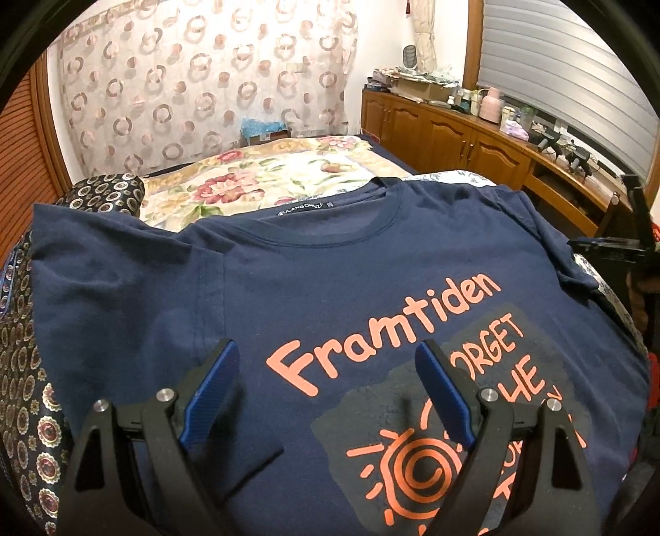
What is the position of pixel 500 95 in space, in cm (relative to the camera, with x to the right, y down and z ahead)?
(108.9, -112.4, 100.0)

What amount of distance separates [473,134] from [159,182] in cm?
161.4

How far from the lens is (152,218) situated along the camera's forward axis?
2.448 feet

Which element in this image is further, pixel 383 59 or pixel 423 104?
pixel 383 59

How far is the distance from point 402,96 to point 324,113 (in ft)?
2.08

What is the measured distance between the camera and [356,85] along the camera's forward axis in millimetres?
1682

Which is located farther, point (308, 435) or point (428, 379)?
point (308, 435)

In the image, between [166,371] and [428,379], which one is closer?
[428,379]

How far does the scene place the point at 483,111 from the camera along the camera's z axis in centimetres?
112.4

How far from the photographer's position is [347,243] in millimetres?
219

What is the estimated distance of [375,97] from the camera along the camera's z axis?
1644 millimetres

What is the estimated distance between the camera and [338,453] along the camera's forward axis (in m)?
0.11

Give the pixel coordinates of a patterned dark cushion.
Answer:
(103,194)

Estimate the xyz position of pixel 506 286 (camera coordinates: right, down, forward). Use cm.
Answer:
(16.3, 1.1, 18.9)

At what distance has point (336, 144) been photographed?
1.20m

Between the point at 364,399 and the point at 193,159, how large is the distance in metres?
1.98

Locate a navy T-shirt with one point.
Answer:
[330,268]

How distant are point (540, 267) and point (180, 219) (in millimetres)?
905

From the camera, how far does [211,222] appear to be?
0.21 m
